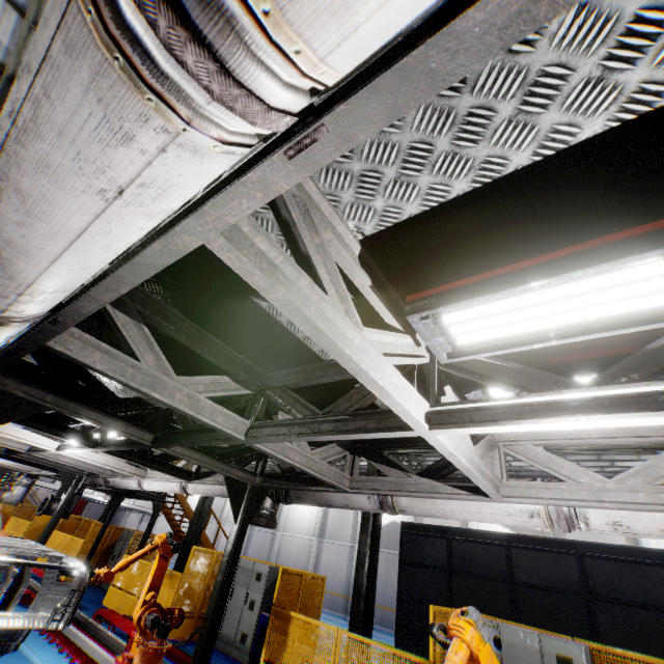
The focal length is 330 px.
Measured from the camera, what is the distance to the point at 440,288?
201cm

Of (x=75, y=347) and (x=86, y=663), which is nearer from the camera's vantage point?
(x=75, y=347)

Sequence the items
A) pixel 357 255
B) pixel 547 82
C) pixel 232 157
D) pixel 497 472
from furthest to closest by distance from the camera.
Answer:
pixel 497 472 → pixel 357 255 → pixel 547 82 → pixel 232 157

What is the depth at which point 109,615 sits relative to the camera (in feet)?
26.7

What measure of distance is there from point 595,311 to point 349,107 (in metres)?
1.76

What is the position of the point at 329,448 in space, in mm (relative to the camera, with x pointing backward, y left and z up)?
(-4586, 36, -1612)

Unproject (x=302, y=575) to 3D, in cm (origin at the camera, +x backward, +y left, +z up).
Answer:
(-903, 80, -662)

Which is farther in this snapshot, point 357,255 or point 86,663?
point 86,663

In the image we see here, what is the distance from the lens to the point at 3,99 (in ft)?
22.8

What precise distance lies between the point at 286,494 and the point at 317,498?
2.17 feet

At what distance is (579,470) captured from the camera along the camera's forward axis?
335 cm

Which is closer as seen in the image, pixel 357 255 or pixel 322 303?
pixel 322 303

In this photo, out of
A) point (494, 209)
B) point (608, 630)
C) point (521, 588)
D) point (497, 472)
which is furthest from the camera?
point (521, 588)

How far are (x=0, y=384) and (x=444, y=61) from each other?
486 centimetres

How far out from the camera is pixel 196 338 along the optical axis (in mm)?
3328

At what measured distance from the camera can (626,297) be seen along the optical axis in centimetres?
170

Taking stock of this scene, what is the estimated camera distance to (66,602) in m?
5.21

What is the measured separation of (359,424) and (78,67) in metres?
2.58

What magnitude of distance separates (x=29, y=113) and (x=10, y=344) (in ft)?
9.81

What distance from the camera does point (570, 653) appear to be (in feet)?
19.1

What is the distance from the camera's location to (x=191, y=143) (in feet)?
2.66

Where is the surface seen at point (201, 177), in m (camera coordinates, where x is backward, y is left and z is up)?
(-0.97, 0.38, 0.45)

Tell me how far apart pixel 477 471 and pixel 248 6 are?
3572 mm
